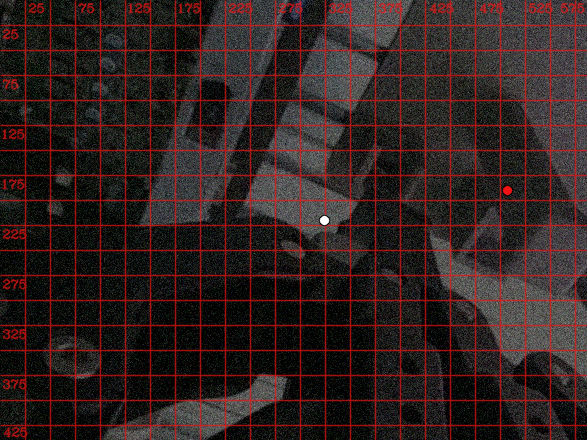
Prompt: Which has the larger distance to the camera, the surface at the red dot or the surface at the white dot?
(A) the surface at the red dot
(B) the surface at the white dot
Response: B

